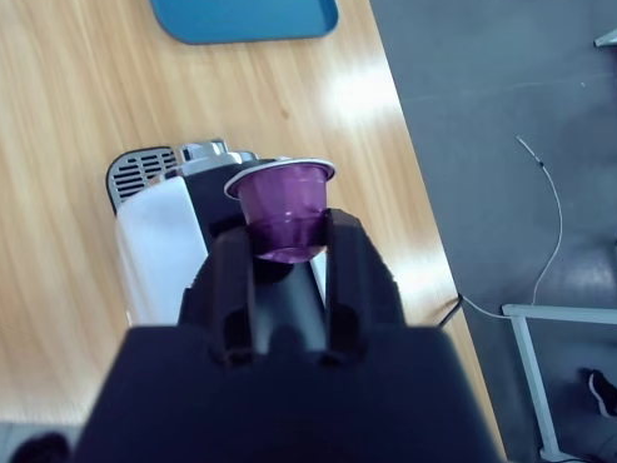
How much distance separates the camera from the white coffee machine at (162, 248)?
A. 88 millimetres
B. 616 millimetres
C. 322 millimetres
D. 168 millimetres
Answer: D. 168 millimetres
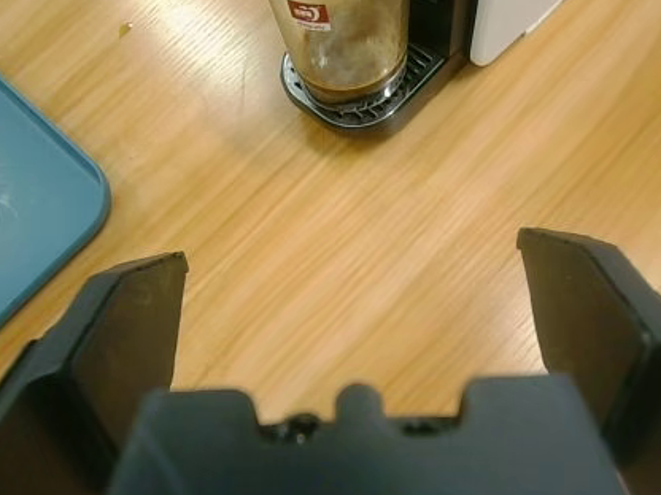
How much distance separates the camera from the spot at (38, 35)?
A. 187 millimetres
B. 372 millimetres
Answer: B. 372 millimetres
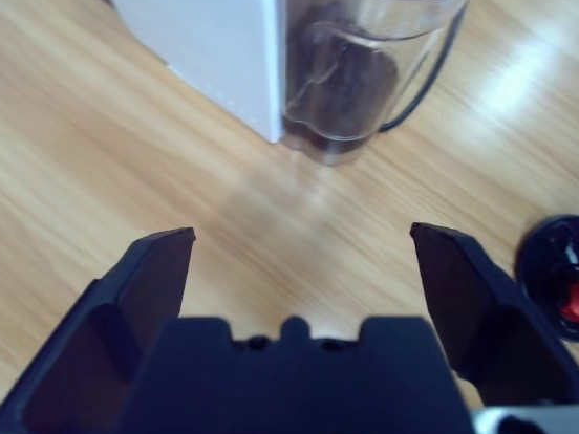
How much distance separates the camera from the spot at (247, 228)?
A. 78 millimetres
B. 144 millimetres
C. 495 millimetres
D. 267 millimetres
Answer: D. 267 millimetres
